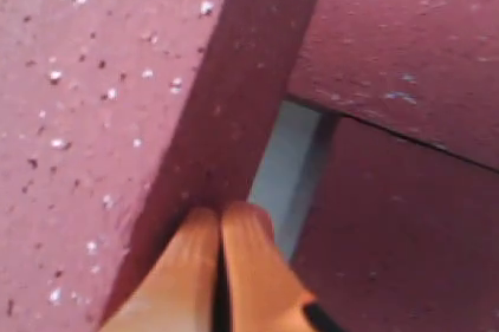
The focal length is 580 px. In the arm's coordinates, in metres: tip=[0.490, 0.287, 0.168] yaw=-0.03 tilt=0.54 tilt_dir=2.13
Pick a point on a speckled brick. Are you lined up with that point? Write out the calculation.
Speckled brick: at (461, 269)
Going straight down, the gripper lands at: (318, 197)
Gap right in the picture: about 0.056 m
Gap up in the picture: about -0.025 m
Picture right, in the arm's axes = (cos(yaw), sin(yaw)) = (cos(-0.03), sin(-0.03)) = (1.000, -0.030)
Picture up, in the arm's axes = (-sin(yaw), cos(yaw)) = (0.030, 1.000)
Move = gap right * picture right + gap up * picture up = 0.056 * (1.000, -0.030) + (-0.025) * (0.030, 1.000) = (0.055, -0.027) m
New position = tip + move = (0.490, 0.287) + (0.055, -0.027) = (0.545, 0.260) m
Length of the move = sqrt(0.055^2 + (-0.027)^2) = 0.061 m
Lined up (within 0.02 m)? 0.061 >= 0.02, so no
